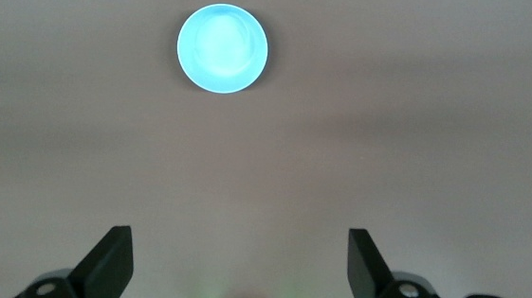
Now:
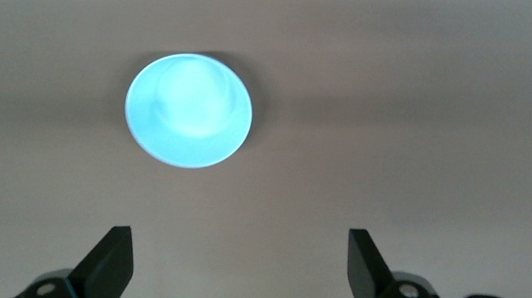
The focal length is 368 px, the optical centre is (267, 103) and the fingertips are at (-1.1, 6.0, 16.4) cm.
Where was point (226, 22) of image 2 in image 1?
out of view
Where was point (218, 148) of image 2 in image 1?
[241, 81]
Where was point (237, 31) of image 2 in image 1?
out of view
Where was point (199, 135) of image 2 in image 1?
[224, 74]
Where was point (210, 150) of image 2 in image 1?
[235, 83]
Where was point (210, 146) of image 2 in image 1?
[235, 81]
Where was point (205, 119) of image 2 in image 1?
[230, 61]
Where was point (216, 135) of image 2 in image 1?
[238, 74]
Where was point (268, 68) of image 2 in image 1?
[278, 21]
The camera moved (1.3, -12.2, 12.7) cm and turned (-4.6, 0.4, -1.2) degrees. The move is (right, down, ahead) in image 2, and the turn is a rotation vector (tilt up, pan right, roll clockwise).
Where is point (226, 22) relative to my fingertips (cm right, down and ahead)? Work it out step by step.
In image 1: out of view, so can't triangulate
Depth by eye: about 36.1 cm
Right of the camera = (x - centre x) * depth / focal length = (226 - 267) * 36.1 / 368 = -4.0 cm
Down from the camera = (y - centre y) * depth / focal length = (22 - 103) * 36.1 / 368 = -7.9 cm
Offset = (right, down, depth) - fingertips = (-4.0, -7.9, 36.1) - (-1.1, 6.0, 16.4) = (-2.9, -13.9, 19.7) cm
Between the fingers? no
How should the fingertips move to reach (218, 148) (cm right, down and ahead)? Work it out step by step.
In image 1: (241, 81)
Lens distortion: small
Corrected for the turn = (241, 81) rotated by (4.6, -0.4, 1.2) degrees = (239, 51)
Shift in y = 51 - 148 = -97 px
Pixels from centre = 51 - 103 = -52 px
Depth = (focal length * move down - pixels from centre * move ahead) / shift = (368 * (-12.2) - (-52) * 12.7) / (-97) = (-4489.6 - (-660.4)) / (-97) = -3829.2 / (-97) = 39.5 cm
Right of the camera = (x - centre x) * depth / focal length = (218 - 267) * 39.5 / 368 = -5.3 cm
Down from the camera = (y - centre y) * depth / focal length = (148 - 103) * 39.5 / 368 = 4.8 cm
Offset = (right, down, depth) - fingertips = (-5.3, 4.8, 39.5) - (-1.1, 6.0, 16.4) = (-4.2, -1.2, 23.1) cm
Between the fingers? no
